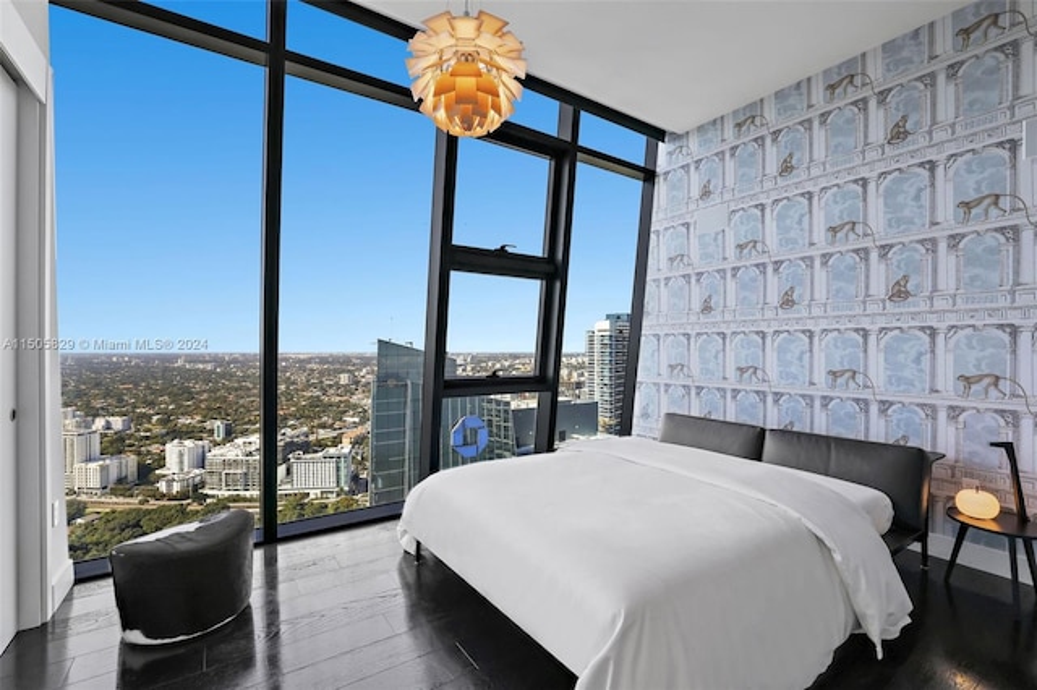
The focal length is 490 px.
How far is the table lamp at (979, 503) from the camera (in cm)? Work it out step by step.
Opposite edges: (955, 494), (998, 515)
Physical span ≈ 23.4 cm
Apparent span = √((998 − 955)² + (515 − 494)²) = 48 px
Depth = focal length × physical span / apparent span = 490 × 23.4 / 48 = 238.9 cm
